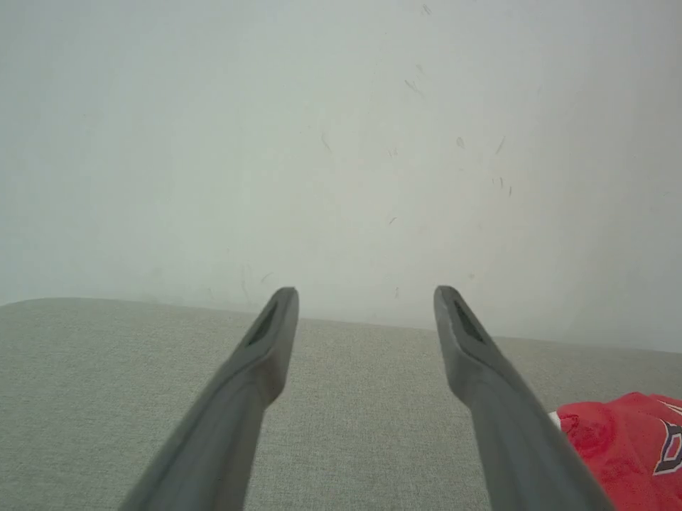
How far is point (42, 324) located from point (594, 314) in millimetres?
819

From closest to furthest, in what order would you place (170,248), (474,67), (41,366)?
(41,366), (474,67), (170,248)

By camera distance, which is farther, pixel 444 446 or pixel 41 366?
pixel 41 366

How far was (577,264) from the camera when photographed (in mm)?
567

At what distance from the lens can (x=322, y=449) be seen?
266mm

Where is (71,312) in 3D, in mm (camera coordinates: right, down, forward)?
(-319, 68, 442)

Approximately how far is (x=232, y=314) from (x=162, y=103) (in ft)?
1.029

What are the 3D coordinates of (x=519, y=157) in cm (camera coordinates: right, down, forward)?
(27.3, -15.1, 50.8)

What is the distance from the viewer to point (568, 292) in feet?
1.927

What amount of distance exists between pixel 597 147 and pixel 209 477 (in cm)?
63.7

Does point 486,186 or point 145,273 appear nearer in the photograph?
point 486,186

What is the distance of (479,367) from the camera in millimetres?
72

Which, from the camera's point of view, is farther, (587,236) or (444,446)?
(587,236)

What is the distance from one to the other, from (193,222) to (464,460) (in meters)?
0.496

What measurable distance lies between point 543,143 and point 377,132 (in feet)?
0.835

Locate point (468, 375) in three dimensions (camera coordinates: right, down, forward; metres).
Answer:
(0.028, 0.026, 0.075)

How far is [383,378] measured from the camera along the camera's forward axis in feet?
1.153

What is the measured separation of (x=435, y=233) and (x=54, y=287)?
0.643 meters

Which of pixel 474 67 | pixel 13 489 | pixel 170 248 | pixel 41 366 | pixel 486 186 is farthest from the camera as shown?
pixel 170 248

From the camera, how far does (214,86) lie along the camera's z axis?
499mm

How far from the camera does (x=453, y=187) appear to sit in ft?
1.744

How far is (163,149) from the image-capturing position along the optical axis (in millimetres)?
534

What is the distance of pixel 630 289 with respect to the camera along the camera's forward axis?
579mm
